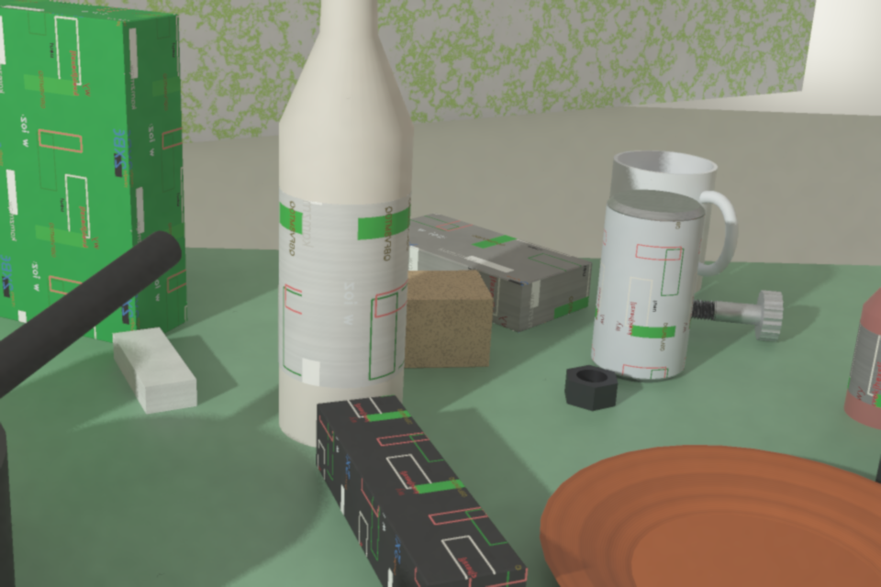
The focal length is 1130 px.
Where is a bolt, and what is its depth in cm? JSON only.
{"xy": [746, 314], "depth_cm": 85.8}
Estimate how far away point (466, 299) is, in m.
0.773
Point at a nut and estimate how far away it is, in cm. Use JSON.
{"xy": [590, 387], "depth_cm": 73.1}
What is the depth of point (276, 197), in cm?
341.1
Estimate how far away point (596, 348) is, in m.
0.794
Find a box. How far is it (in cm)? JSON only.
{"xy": [447, 319], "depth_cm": 77.6}
